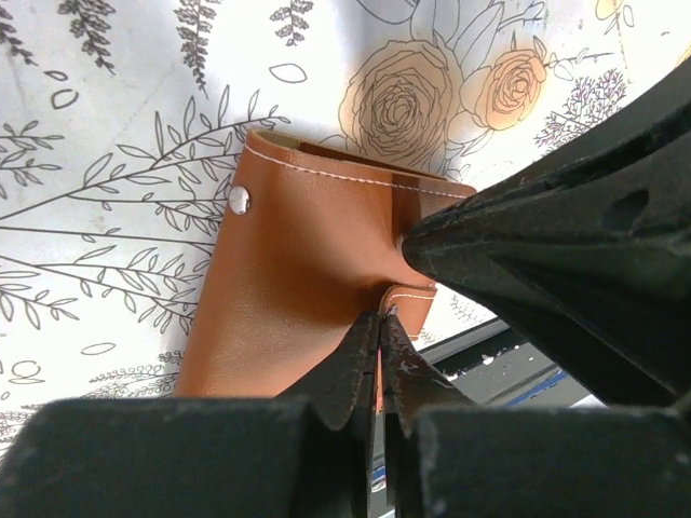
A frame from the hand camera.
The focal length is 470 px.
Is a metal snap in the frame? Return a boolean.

true

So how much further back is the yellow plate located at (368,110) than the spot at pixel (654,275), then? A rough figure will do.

I'd need a view that shows the yellow plate, and this one doesn't.

